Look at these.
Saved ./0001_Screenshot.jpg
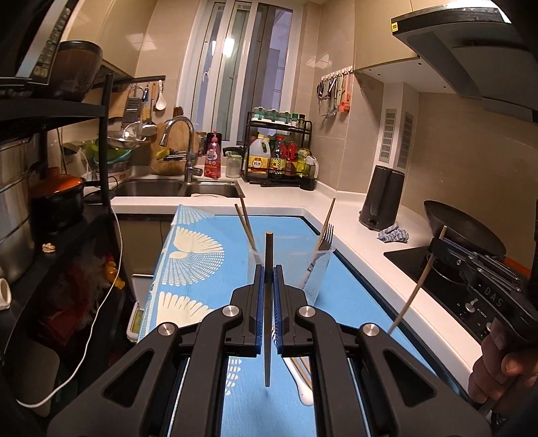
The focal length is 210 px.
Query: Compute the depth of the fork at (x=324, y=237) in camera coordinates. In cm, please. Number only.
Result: 38.6
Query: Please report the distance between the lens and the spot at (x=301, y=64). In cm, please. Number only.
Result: 112.7
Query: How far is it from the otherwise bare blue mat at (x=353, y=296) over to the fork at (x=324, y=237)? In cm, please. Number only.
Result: 19.2
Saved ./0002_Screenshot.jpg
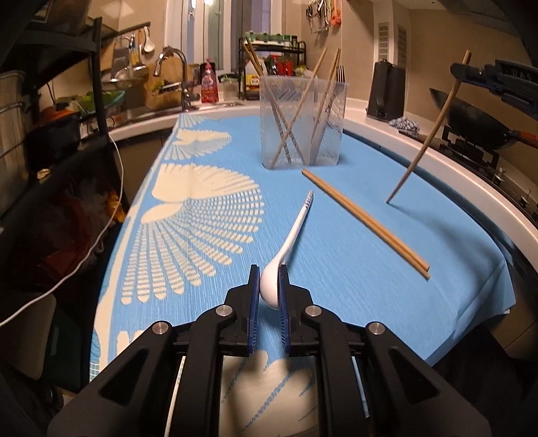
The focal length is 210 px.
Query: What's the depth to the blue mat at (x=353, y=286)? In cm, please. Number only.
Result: 15.1
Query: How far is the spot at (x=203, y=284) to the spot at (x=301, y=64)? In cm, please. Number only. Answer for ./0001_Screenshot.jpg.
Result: 144.5
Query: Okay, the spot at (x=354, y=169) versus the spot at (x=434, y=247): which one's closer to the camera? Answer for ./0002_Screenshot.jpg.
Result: spot at (x=434, y=247)
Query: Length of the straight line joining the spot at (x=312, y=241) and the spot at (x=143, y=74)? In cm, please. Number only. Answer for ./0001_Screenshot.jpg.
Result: 137.4
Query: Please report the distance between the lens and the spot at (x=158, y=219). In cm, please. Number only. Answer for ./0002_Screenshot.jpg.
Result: 21.0
